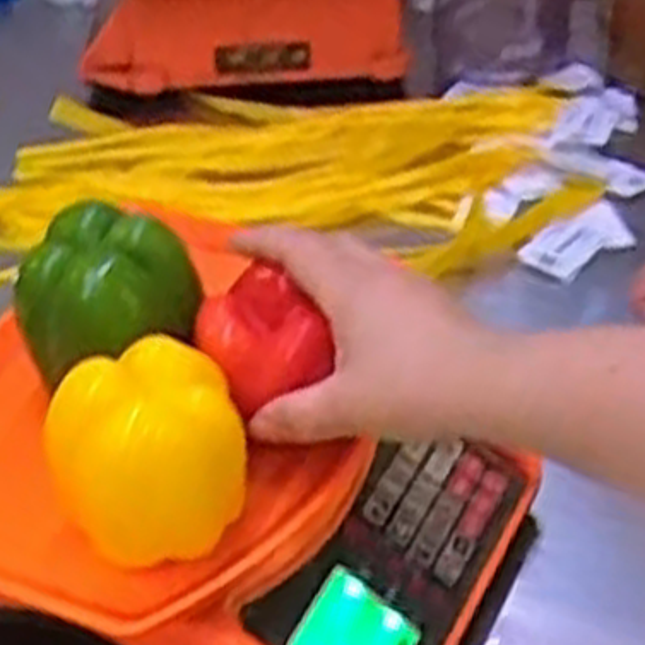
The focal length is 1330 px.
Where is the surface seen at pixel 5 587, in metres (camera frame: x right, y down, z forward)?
(-0.141, 0.118, 0.579)

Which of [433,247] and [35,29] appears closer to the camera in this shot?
[433,247]

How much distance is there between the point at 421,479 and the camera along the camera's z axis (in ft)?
2.351

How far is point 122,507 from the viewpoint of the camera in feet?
1.819

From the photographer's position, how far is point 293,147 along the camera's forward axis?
111.3cm

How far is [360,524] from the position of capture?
2.222 feet

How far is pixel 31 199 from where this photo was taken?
42.44 inches

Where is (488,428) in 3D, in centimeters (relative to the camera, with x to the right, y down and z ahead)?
(6.6, 4.2, 53.3)

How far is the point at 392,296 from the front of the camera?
577 mm

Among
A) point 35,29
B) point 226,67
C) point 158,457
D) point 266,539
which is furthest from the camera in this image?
point 35,29

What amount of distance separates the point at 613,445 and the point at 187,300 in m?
0.241

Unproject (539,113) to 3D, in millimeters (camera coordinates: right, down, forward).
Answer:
(185, -177, 1175)

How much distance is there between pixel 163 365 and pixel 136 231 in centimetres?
10.1

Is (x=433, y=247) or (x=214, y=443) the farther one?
(x=433, y=247)

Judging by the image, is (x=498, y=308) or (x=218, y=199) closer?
(x=498, y=308)

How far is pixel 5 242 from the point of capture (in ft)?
3.547

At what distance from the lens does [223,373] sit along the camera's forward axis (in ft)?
1.982

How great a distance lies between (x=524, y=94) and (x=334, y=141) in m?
0.190

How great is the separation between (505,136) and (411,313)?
0.591 metres

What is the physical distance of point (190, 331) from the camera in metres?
0.658

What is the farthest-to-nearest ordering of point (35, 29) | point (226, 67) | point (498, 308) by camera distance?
point (35, 29) > point (226, 67) > point (498, 308)

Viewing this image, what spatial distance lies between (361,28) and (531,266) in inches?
14.55

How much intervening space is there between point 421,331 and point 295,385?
0.244 ft
